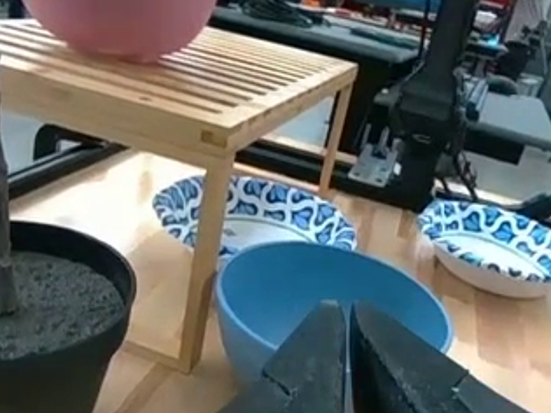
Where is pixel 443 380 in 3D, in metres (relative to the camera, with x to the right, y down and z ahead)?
(0.021, 0.022, 0.070)

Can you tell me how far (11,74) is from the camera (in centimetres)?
33.1

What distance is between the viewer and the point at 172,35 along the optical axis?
0.406m

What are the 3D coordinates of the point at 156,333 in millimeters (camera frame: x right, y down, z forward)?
(-83, 89, 397)

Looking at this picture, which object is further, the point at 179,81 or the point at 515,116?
the point at 515,116

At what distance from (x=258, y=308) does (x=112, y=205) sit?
0.819 feet

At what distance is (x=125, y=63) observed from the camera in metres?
0.396

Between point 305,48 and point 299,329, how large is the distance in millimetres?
1057

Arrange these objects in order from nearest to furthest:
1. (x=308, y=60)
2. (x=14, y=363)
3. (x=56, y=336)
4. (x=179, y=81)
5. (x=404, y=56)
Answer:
(x=14, y=363) → (x=56, y=336) → (x=179, y=81) → (x=308, y=60) → (x=404, y=56)

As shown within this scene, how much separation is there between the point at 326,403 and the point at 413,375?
0.047 ft

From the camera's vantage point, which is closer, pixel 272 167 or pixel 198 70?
pixel 198 70

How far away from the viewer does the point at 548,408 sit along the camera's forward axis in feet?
1.318

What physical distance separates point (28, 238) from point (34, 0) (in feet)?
0.506

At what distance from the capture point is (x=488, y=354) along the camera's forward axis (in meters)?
0.453

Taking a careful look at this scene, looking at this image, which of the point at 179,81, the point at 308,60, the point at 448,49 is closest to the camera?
the point at 179,81

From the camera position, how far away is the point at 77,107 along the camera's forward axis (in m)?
0.326

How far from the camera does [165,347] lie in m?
0.377

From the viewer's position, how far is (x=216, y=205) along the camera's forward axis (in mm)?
324

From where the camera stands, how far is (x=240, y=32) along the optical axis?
1129 mm

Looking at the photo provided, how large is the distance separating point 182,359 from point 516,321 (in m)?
0.322

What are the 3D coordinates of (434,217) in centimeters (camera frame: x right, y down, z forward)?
(17.8, 1.3, 62.7)

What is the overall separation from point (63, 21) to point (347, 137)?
0.739m

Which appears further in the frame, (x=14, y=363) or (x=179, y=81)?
(x=179, y=81)
